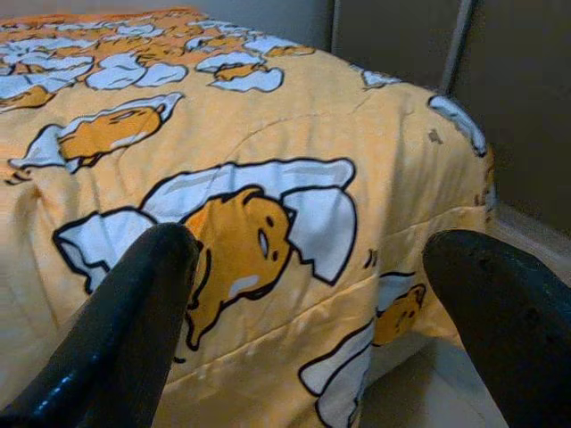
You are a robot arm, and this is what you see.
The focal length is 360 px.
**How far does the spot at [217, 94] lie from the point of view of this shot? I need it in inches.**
That's 21.7 inches.

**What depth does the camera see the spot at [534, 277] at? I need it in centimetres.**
I'd estimate 7.0 centimetres.

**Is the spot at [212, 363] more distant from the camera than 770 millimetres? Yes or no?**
no

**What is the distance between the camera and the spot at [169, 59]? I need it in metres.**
Looks like 0.732 metres.

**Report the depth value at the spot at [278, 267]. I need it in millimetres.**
Depth: 376 millimetres.

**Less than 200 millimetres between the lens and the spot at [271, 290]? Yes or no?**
no

